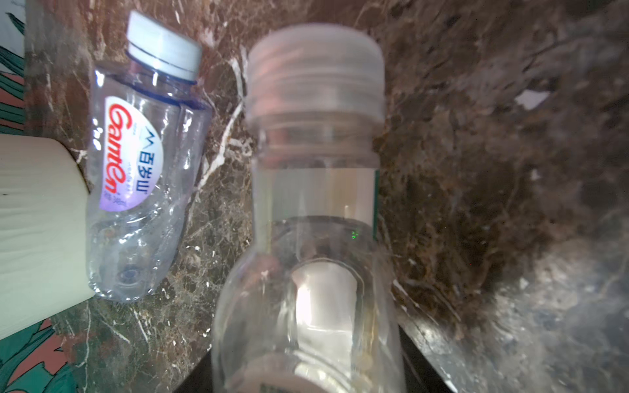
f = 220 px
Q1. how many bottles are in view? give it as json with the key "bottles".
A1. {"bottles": 2}

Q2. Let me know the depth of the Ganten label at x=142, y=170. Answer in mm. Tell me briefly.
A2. About 119 mm from the camera.

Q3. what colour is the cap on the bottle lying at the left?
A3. the cap is white.

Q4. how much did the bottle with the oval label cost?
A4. can't tell from the photo

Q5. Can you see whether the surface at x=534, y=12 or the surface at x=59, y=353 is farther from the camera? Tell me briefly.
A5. Probably the surface at x=59, y=353.

